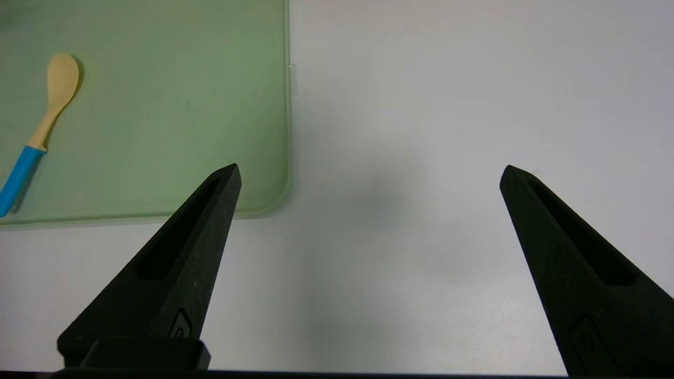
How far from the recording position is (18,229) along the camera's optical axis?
1.155 ft

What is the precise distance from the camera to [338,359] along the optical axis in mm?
284

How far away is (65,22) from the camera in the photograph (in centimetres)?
37.4

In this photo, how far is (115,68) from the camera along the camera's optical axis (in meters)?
0.355

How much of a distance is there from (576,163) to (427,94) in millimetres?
130

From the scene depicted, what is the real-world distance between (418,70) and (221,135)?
191 mm

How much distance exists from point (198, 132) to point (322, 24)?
15.8 centimetres

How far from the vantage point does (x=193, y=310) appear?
82 mm

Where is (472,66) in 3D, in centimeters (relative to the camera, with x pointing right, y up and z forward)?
(11.4, 10.8, 29.3)

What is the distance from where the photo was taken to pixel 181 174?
0.327 m

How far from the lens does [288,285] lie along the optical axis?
0.298 metres

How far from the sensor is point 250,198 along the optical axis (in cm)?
31.2

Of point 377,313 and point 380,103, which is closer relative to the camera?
point 377,313

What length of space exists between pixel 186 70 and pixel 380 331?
30.8 centimetres

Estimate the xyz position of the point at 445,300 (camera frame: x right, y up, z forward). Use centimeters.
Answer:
(8.5, -8.8, 27.4)

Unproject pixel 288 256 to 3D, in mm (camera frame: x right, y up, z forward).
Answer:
(-45, -57, 301)

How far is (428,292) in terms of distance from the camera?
27.7cm

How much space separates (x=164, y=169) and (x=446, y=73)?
27.8 centimetres

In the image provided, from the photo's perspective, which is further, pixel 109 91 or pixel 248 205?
pixel 109 91

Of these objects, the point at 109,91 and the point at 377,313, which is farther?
the point at 109,91

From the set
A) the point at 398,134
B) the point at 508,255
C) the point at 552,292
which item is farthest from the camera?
the point at 398,134

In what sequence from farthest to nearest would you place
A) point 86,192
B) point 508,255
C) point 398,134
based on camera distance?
1. point 86,192
2. point 398,134
3. point 508,255

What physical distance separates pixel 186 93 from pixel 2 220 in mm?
240
